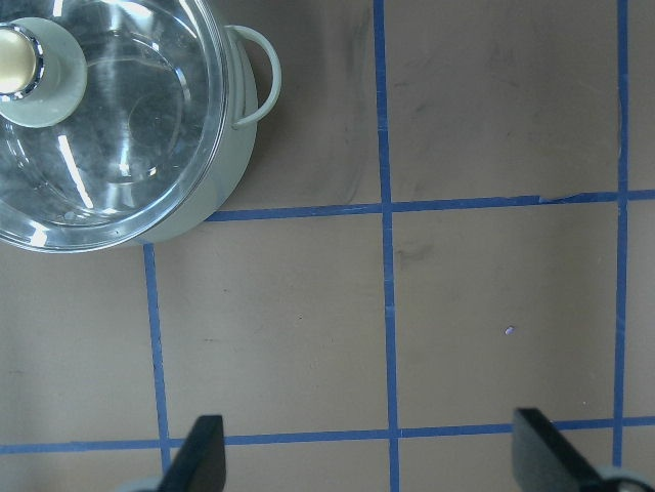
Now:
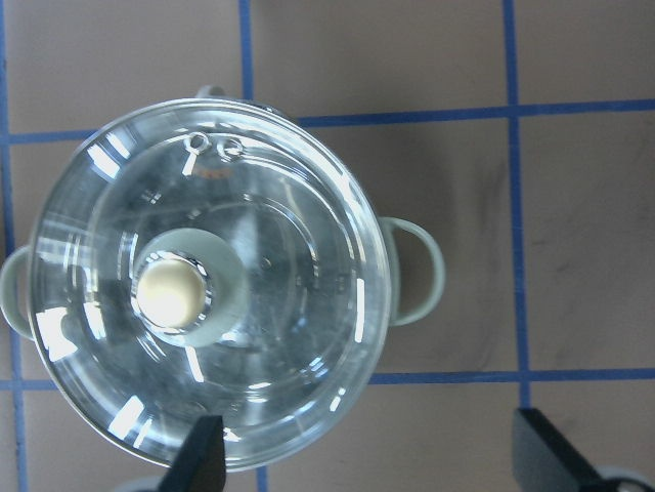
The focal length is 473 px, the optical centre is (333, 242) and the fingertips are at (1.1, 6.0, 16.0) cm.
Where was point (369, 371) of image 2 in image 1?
[213, 161]
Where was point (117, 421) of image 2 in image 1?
out of view
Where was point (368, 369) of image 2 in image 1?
[206, 155]
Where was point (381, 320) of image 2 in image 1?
[218, 110]
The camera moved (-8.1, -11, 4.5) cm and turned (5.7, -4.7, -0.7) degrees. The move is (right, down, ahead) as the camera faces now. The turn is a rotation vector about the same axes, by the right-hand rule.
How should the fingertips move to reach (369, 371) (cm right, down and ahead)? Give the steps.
Match in image 1: (213, 161)
Lens distortion: small
Without the rotation = (213, 161) rotated by (-5.7, 4.7, 0.7) degrees = (255, 209)
Parallax in y = 209 − 371 = -162 px
Pixels from centre = 209 − 242 = -33 px
Depth = (focal length × move down − pixels from centre × move ahead) / parallax = (473 × (-11) − (-33) × 4.5) / (-162) = (-5203 − (-148.5)) / (-162) = -5054.5 / (-162) = 31.2 cm
Right of the camera = (x − centre x) × depth / focal length = (369 − 333) × 31.2 / 473 = 2.4 cm
Down from the camera = (y − centre y) × depth / focal length = (371 − 242) × 31.2 / 473 = 8.5 cm
From the fingertips = (right, down, depth) − fingertips = (2.4, 8.5, 31.2) − (1.1, 6.0, 16.0) = (1.3, 2.5, 15.2) cm
Between the fingers? no
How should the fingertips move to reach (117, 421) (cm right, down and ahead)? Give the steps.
Match in image 1: out of view, so can't triangulate
Depth by eye ≈ 32.4 cm
Right of the camera = (x − centre x) × depth / focal length = (117 − 333) × 32.4 / 473 = -14.8 cm
Down from the camera = (y − centre y) × depth / focal length = (421 − 242) × 32.4 / 473 = 12.3 cm
From the fingertips = (right, down, depth) − fingertips = (-14.8, 12.3, 32.4) − (1.1, 6.0, 16.0) = (-15.9, 6.3, 16.4) cm
Between the fingers? no
